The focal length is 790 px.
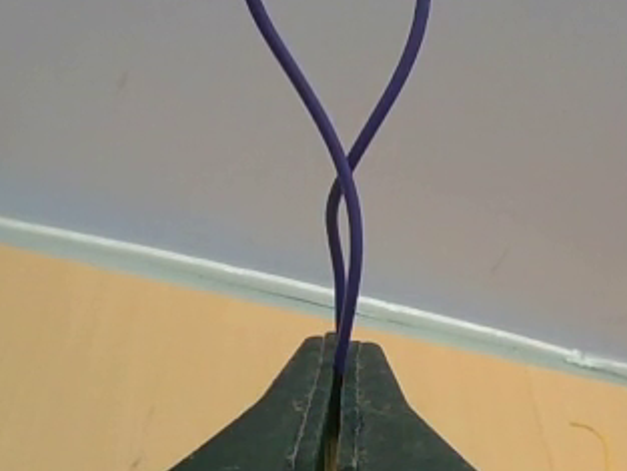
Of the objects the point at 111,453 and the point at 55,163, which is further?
the point at 55,163

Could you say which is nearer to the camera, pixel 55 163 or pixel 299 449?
pixel 299 449

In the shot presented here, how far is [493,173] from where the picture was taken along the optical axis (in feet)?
1.83

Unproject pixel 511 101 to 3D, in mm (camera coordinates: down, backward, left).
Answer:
(-90, -522, -134)

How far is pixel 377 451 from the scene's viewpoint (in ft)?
0.29

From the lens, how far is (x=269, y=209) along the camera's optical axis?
0.58 m

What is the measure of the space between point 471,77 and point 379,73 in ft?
0.20

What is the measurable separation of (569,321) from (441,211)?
0.544 ft

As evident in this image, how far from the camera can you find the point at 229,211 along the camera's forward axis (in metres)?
0.58

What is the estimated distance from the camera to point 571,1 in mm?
479

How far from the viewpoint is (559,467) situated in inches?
21.43

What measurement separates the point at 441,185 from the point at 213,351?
7.86 inches

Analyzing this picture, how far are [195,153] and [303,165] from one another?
0.07 metres

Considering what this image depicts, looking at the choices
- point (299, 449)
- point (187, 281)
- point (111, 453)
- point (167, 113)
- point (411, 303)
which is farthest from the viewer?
point (411, 303)

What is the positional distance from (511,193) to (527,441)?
7.16 inches

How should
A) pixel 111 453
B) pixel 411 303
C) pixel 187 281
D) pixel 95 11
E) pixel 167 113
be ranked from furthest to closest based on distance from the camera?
pixel 411 303
pixel 187 281
pixel 167 113
pixel 95 11
pixel 111 453

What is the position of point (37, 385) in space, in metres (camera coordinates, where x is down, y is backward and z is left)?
(0.089, -0.474, 0.163)

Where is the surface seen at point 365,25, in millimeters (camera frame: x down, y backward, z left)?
(-131, -494, -33)

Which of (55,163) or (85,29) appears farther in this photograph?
(55,163)

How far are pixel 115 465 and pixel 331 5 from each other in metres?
0.30

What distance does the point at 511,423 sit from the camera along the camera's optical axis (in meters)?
0.56

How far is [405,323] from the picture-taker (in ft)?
2.07

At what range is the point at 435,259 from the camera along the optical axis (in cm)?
60.8
